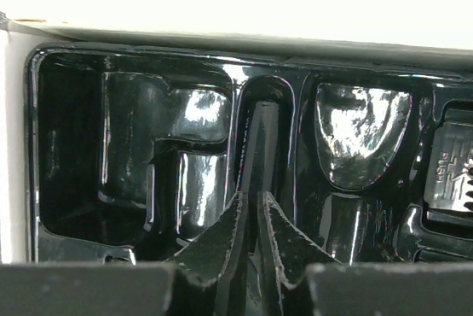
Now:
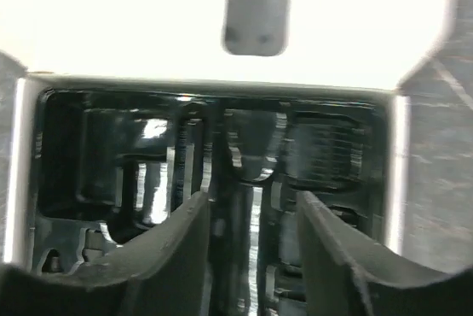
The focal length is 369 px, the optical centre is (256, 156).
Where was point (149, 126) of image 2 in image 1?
[197, 101]
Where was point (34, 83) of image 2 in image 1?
[19, 37]
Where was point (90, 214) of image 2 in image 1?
[117, 225]
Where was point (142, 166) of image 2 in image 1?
[188, 158]
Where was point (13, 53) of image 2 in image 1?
out of view
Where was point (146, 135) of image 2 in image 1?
[192, 114]
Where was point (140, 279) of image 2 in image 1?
on the gripper
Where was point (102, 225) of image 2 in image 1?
[128, 251]
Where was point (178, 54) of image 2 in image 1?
out of view
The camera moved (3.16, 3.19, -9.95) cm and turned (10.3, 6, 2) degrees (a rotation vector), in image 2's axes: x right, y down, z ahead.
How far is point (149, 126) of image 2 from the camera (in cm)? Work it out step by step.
Match in image 1: (197, 101)
Lens distortion: small
Without the rotation = (197, 101) rotated by (-10.3, -6, -2) degrees = (157, 170)
Parallax in y = 170 - 126 = 44 px
Pixels from centre = 170 - 156 = 14 px
Depth = (focal length * move down - pixels from centre * move ahead) / parallax = (369 * 3.19 - 14 * (-9.95)) / 44 = (1177.11 - (-139.3)) / 44 = 1316.41 / 44 = 29.9 cm
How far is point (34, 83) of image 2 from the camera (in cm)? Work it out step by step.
Match in image 1: (19, 37)
Lens distortion: small
Without the rotation = (19, 37) rotated by (-10.3, -6, -2) degrees = (-32, 110)
Parallax in x = -32 - 34 = -66 px
Pixels from centre = -32 - 256 = -288 px
Depth = (focal length * move right - pixels from centre * move ahead) / parallax = (369 * 3.16 - (-288) * (-9.95)) / (-66) = (1166.04 - 2865.6) / (-66) = -1699.56 / (-66) = 25.8 cm
